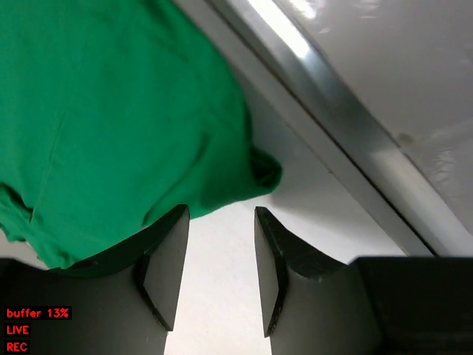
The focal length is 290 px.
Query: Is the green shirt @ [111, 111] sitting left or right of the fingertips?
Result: left
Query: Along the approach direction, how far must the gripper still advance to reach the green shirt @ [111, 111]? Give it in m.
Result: 0.059 meters
